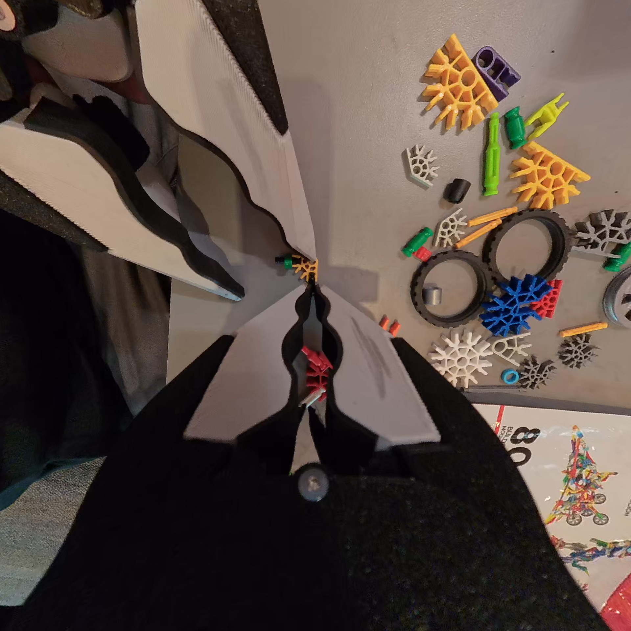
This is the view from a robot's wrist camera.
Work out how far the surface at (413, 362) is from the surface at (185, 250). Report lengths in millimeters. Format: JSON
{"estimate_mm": 100}
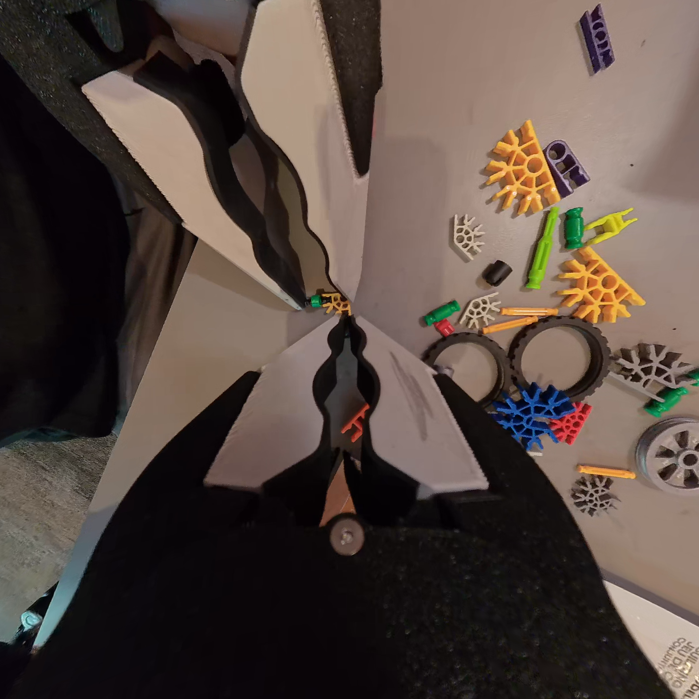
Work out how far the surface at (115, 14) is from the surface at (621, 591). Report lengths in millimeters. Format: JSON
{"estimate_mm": 298}
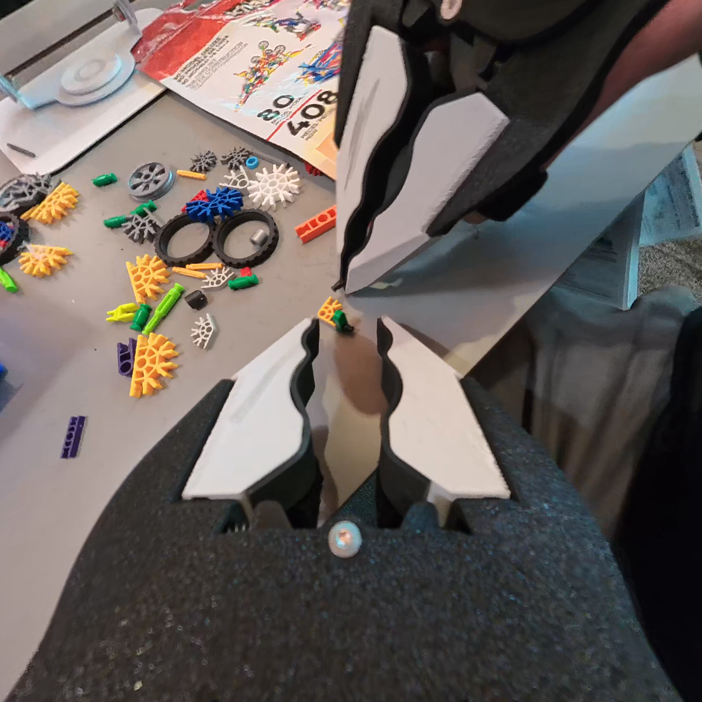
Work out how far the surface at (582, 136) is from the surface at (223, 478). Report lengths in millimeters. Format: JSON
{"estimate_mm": 270}
